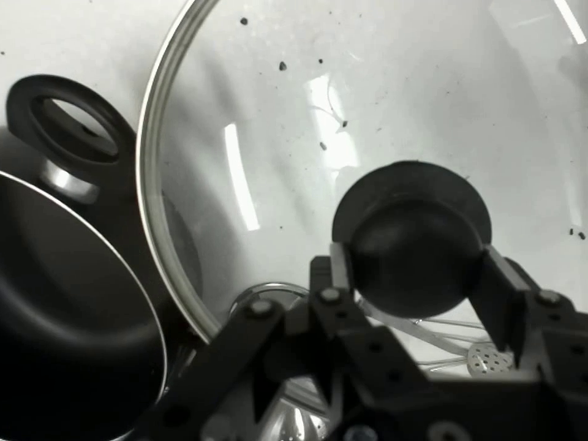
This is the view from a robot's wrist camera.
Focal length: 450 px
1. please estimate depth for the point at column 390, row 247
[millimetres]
162 mm
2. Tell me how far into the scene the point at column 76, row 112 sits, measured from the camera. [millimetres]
286 mm
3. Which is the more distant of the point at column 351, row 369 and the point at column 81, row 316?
the point at column 81, row 316
